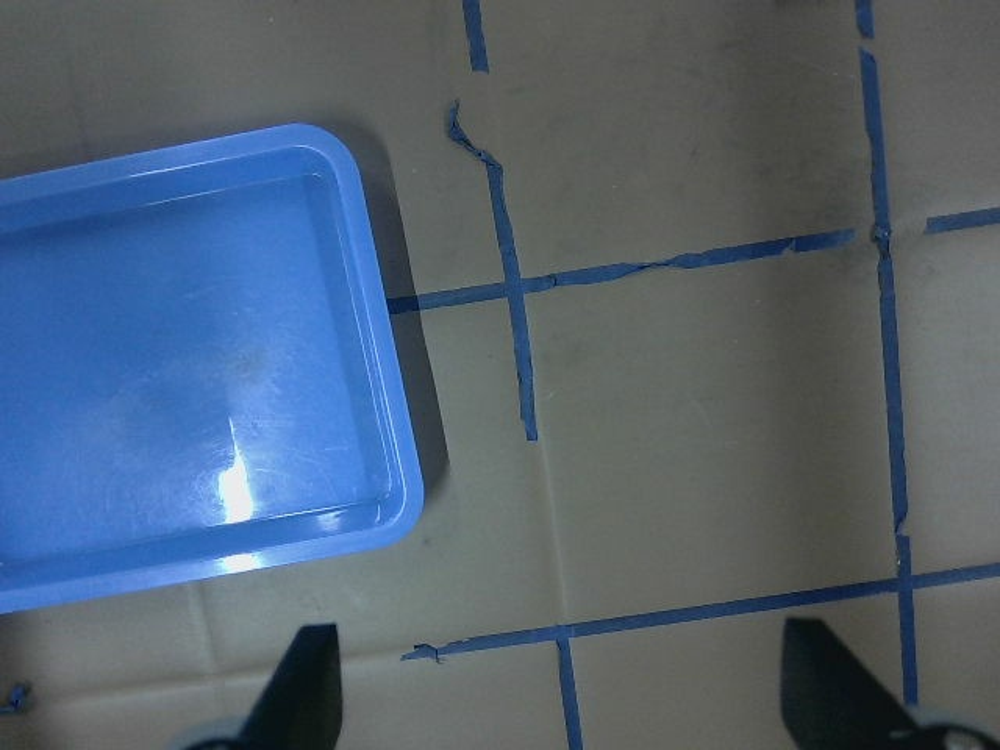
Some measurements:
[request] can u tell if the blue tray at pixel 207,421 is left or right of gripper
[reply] left
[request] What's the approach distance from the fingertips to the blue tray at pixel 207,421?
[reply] 32.1 cm
